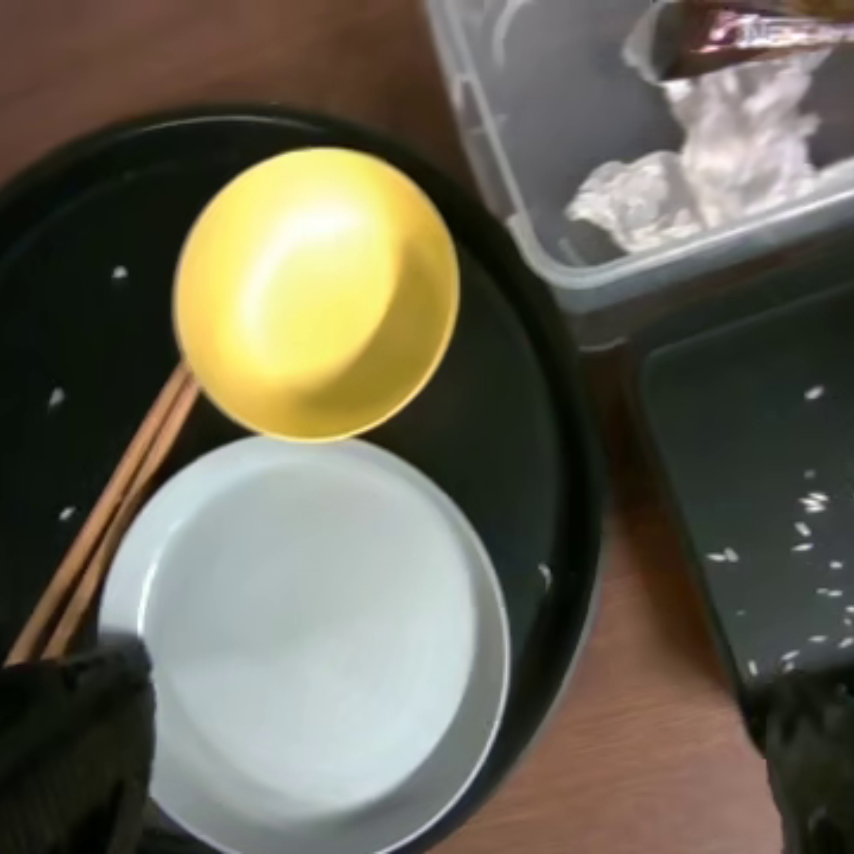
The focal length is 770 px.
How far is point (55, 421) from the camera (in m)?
0.38
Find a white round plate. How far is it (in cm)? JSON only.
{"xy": [302, 584], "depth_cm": 35.6}
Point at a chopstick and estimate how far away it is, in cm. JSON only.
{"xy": [160, 413], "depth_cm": 37.4}
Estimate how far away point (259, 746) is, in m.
0.35
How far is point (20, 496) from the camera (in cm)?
38.4
